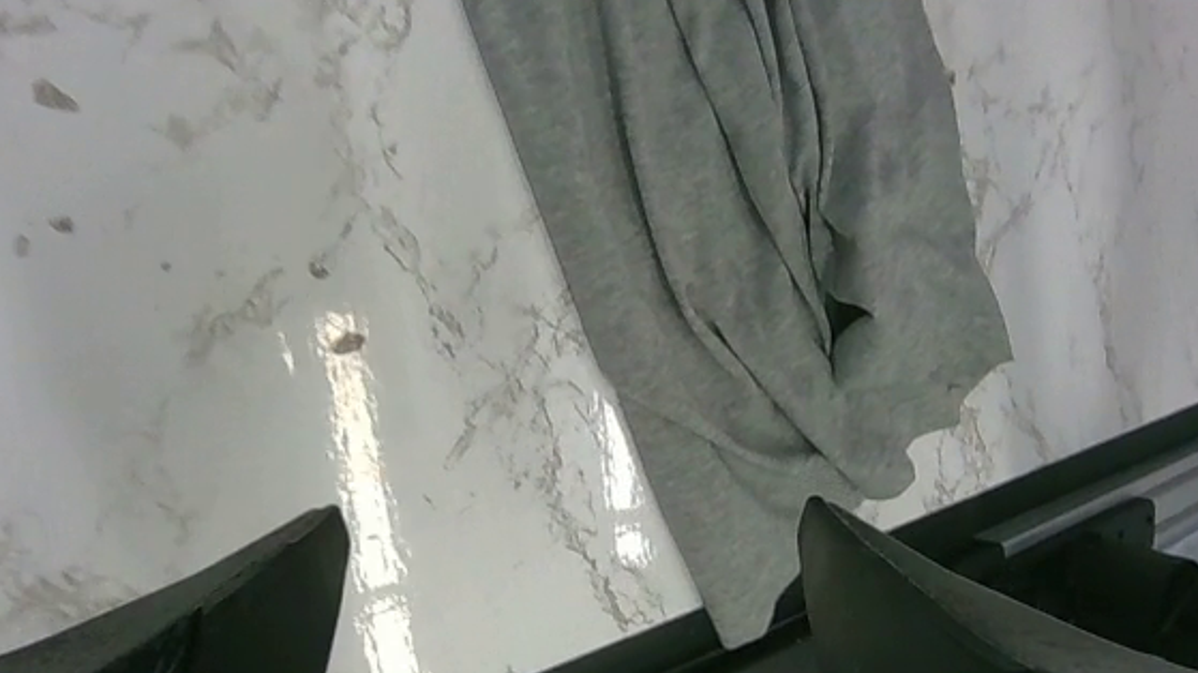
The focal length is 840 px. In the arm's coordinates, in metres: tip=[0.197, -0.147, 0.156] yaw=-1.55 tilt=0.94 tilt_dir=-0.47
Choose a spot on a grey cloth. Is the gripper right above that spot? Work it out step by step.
Grey cloth: pixel (716, 69)
Spot straight below the gripper: (328, 441)
Gap right in the picture ≈ 0.159 m
Gap up in the picture ≈ 0.142 m
Picture right, in the arm's axes = (cos(yaw), sin(yaw)) = (cos(-1.55), sin(-1.55)) = (0.021, -1.000)
Picture up, in the arm's axes = (-sin(yaw), cos(yaw)) = (1.000, 0.021)
Move = gap right × picture right + gap up × picture up = 0.159 × (0.021, -1.000) + 0.142 × (1.000, 0.021) = (0.145, -0.156) m
Goal = tip + move = (0.197, -0.147) + (0.145, -0.156) = (0.342, -0.303) m
Distance to move = √(0.145² + (-0.156)²) = 0.213 m
Lined up (within 0.02 m)? 0.213 ≥ 0.02, so no
